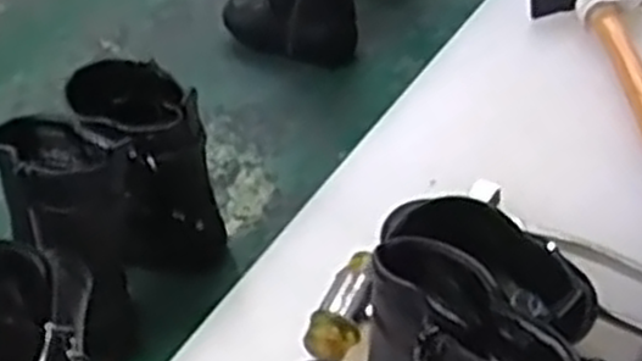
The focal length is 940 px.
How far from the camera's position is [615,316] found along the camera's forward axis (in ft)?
1.815

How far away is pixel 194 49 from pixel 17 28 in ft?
0.608

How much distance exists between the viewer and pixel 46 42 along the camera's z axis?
36.88 inches

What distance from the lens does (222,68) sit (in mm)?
901

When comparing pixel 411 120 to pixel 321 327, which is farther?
pixel 411 120

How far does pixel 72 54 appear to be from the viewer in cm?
92.2

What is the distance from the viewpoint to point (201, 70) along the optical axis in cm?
90.6

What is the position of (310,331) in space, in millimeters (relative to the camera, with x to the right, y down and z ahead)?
(-6, 88, 561)

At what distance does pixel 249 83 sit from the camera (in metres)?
0.871

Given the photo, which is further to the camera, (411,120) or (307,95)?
(307,95)

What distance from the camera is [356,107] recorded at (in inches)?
32.75

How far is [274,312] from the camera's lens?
23.90 inches

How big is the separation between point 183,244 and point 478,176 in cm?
21.5

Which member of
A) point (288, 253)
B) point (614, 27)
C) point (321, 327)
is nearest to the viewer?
point (321, 327)

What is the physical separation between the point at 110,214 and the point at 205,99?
0.318 m

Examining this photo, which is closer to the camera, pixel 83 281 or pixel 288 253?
pixel 83 281

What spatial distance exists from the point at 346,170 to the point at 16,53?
41.0 cm

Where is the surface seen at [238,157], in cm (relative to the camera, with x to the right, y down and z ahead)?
(-6.9, -1.9, 78.9)

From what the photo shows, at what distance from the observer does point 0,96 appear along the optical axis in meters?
0.891

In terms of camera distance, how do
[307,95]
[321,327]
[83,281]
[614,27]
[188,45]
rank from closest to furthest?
[83,281], [321,327], [614,27], [307,95], [188,45]

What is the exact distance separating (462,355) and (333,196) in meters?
0.337

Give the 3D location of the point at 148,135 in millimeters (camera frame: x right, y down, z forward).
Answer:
(-107, -28, 585)

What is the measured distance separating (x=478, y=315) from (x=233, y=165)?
424mm
